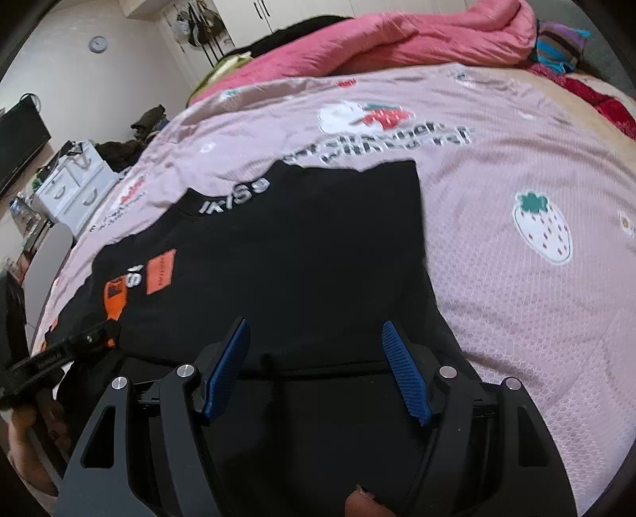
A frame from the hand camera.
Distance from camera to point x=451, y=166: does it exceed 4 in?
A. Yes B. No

A

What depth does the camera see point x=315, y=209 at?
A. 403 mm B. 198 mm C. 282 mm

B

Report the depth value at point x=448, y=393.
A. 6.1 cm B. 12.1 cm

A

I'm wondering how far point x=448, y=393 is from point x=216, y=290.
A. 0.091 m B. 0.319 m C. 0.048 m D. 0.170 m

D

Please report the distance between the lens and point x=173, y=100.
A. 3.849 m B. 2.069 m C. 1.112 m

B

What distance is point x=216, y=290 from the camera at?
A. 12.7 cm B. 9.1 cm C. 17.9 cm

C

